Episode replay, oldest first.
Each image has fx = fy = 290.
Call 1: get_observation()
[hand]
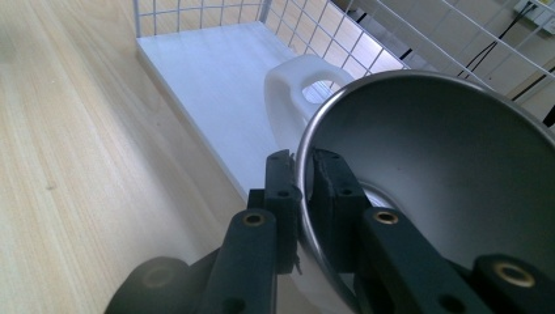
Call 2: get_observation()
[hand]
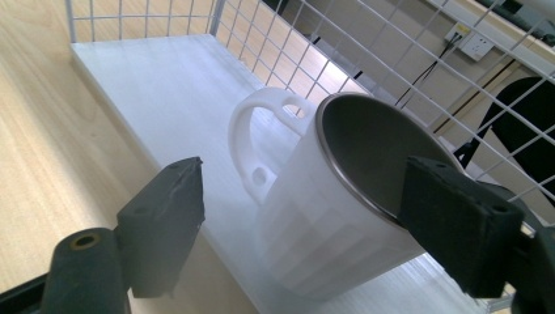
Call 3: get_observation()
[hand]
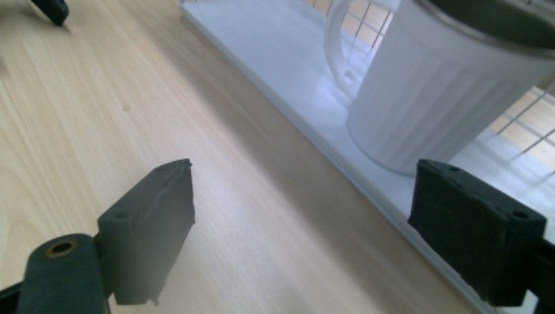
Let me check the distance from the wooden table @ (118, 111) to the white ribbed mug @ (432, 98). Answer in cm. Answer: around 21cm
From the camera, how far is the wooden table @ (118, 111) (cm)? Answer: around 21cm
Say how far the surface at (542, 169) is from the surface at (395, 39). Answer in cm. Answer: around 19cm
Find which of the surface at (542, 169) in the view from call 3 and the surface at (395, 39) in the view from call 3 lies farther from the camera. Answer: the surface at (542, 169) in the view from call 3
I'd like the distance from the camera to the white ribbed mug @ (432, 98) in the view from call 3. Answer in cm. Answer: around 15cm
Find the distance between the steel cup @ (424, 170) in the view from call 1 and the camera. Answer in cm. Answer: around 16cm
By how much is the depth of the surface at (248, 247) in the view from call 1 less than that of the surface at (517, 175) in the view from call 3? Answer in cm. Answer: 16cm
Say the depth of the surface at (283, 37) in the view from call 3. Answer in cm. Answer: around 30cm
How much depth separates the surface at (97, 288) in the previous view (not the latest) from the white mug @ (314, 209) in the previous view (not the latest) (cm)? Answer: around 8cm
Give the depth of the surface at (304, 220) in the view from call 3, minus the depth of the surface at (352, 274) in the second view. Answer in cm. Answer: 4cm
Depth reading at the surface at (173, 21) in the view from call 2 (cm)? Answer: around 35cm
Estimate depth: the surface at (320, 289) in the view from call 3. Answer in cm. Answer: around 16cm
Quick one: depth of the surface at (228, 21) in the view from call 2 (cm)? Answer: around 40cm
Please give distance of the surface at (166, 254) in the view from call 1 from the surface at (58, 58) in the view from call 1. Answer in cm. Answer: around 20cm
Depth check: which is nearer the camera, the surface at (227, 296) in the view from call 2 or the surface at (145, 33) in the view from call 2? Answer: the surface at (227, 296) in the view from call 2
